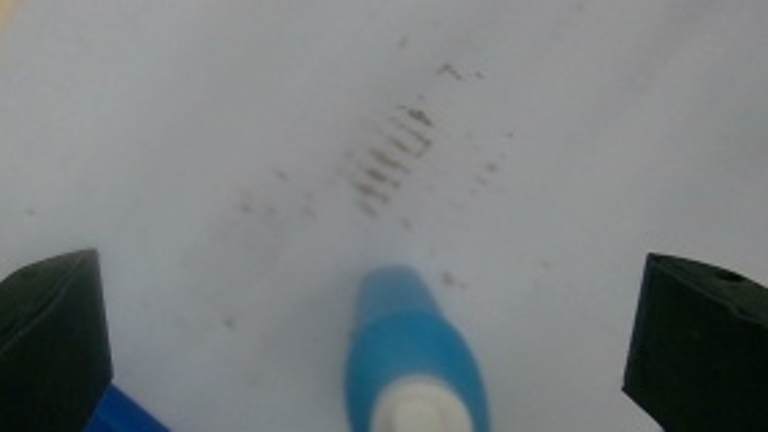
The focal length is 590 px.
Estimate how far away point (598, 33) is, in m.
0.355
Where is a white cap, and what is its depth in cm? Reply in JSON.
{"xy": [419, 417], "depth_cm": 19.6}
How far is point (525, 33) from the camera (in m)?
0.360
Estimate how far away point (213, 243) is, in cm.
38.7
